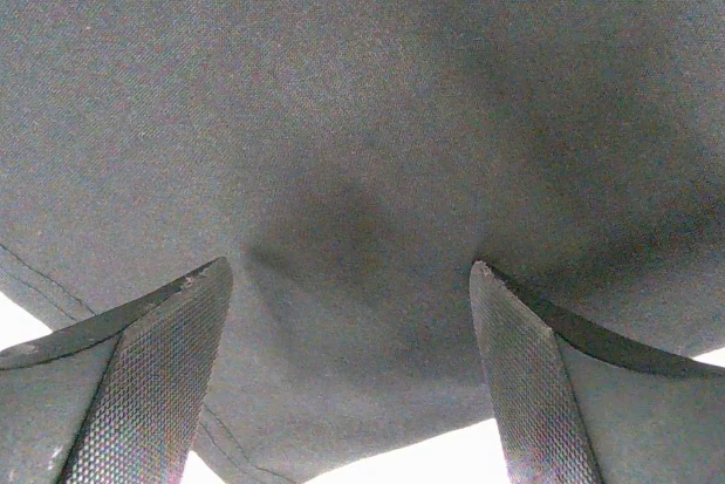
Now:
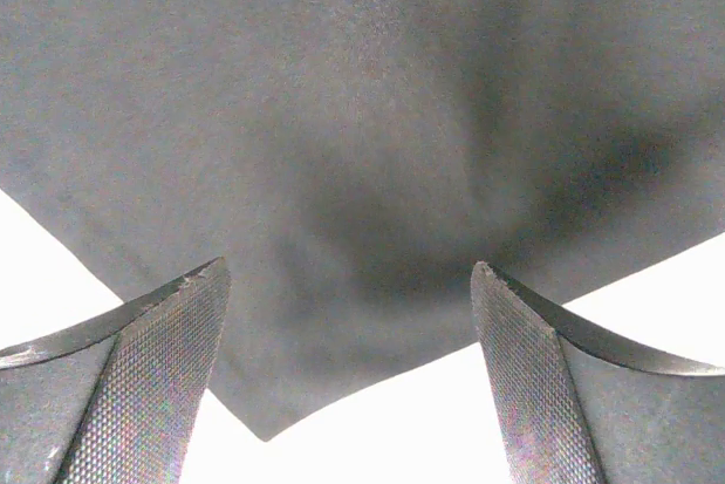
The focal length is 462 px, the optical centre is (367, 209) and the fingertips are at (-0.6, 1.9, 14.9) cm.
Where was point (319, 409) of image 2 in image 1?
[313, 476]
